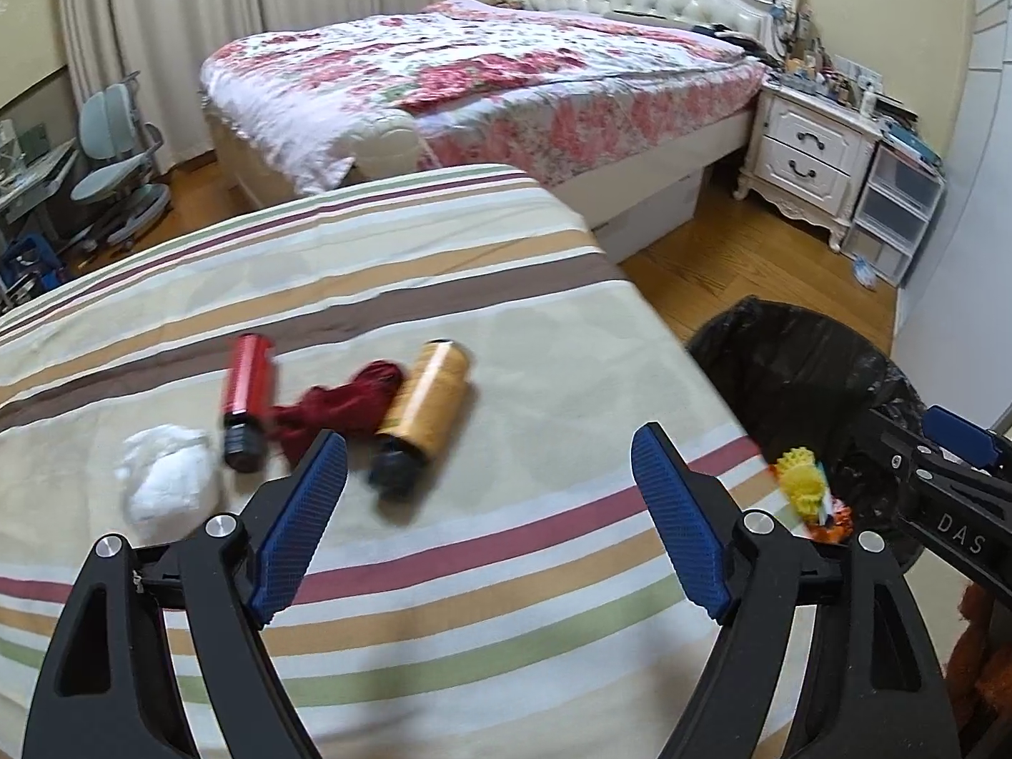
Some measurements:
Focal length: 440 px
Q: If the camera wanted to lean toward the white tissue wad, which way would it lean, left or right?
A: left
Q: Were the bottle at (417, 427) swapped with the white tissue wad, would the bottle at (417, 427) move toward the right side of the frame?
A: no
